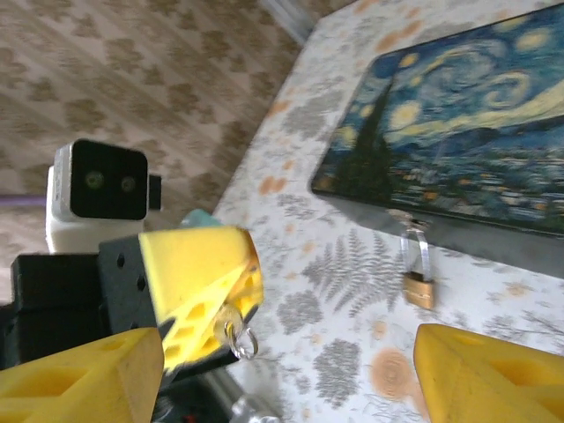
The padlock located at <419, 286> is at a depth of 289 mm.
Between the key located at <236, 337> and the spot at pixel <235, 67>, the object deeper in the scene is the spot at pixel <235, 67>.
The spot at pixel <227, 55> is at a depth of 775 mm.
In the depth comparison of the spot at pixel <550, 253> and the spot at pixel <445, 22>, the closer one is the spot at pixel <550, 253>.
